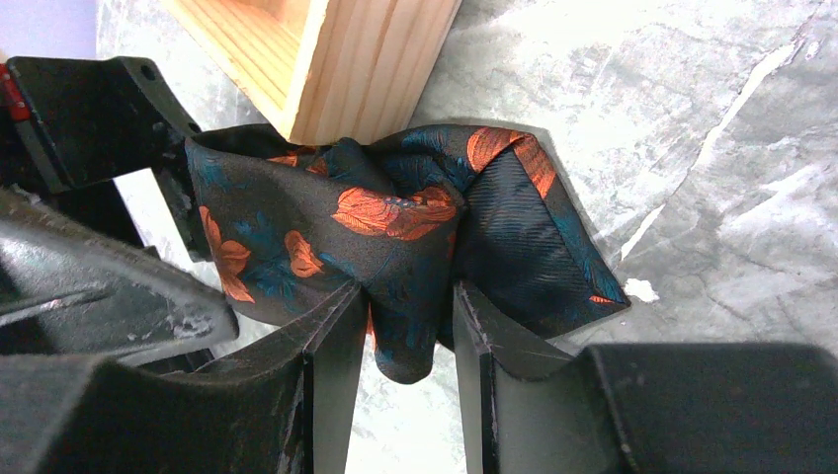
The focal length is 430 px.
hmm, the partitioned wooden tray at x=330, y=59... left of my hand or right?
Left
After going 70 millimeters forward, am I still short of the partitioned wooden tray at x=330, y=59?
Nope
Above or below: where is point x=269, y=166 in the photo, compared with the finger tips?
Above
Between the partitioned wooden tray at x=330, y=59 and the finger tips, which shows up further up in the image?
The partitioned wooden tray at x=330, y=59
